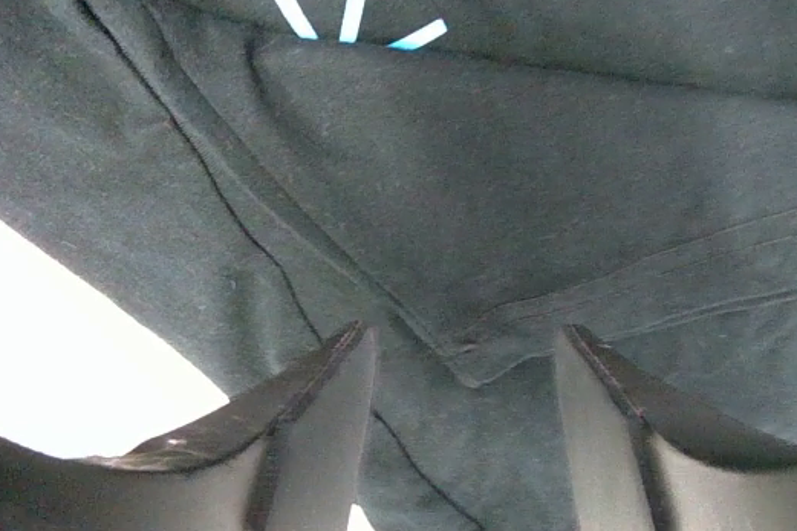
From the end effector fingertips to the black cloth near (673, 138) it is 2.7 inches.
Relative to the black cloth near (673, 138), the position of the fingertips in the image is lower.
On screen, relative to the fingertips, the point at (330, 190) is higher.
